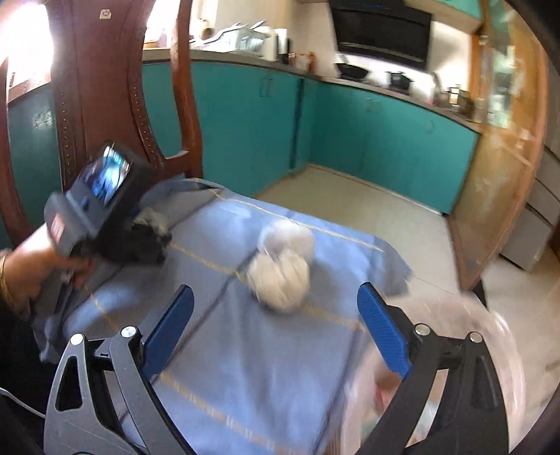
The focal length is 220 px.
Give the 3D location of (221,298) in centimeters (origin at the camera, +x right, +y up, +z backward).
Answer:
(-6.7, -8.5, -24.0)

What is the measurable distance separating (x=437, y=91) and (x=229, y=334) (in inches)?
73.56

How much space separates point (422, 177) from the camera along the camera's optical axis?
1331 millimetres

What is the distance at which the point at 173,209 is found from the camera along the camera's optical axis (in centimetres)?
38.1

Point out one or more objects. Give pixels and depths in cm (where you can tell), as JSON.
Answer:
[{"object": "wooden door", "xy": [500, 157]}, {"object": "clear plastic bag", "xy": [503, 349]}, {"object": "tiled floor", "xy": [385, 217], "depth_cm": 127.0}]

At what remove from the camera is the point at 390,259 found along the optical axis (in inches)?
13.65

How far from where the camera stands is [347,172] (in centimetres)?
165.2

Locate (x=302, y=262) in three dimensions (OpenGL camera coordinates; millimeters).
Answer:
(27, -38, -228)

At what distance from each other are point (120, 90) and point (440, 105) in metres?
1.871

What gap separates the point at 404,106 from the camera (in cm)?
116.1

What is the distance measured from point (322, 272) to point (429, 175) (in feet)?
5.080

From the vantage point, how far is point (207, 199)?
0.426 m

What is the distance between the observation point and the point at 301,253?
0.838 feet

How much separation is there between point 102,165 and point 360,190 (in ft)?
5.241

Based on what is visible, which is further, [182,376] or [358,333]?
[358,333]

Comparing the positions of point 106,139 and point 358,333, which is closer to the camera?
point 358,333

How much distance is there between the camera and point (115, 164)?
0.157 meters

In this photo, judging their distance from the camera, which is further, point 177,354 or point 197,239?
point 197,239
